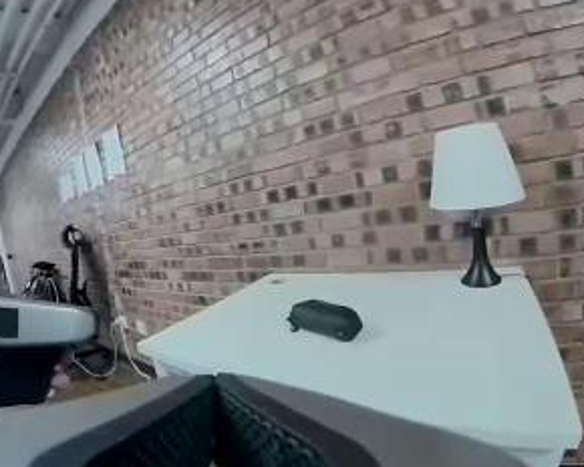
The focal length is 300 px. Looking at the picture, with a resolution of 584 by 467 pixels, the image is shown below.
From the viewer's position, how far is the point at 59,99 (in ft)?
6.12

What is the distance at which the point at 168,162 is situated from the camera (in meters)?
1.32

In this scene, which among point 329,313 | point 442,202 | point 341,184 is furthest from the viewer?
point 341,184

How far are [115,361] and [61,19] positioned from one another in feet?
9.21

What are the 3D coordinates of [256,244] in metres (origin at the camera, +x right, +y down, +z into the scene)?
(-0.133, 0.043, 1.164)

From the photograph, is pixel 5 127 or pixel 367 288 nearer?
pixel 367 288

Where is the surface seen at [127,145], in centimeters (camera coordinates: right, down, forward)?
(-89.1, -49.3, 147.4)

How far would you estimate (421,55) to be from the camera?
2.493 feet

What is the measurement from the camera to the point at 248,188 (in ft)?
3.71

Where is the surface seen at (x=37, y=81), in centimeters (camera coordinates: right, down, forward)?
(-237.1, -150.2, 206.7)

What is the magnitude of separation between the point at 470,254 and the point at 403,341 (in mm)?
419

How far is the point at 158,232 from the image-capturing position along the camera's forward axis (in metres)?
1.47

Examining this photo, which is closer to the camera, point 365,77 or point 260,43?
point 365,77

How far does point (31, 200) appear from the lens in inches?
105.36

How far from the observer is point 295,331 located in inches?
25.21

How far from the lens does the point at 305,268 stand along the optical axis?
3.544 feet

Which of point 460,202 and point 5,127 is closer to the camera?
point 460,202

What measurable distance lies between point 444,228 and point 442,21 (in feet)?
1.83

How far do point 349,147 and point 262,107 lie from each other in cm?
34.9

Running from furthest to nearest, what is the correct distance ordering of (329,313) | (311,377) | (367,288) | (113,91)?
1. (113,91)
2. (367,288)
3. (329,313)
4. (311,377)

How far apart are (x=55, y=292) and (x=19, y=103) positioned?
102.80 inches

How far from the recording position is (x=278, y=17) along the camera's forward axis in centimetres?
92.0

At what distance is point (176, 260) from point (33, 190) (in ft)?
8.51
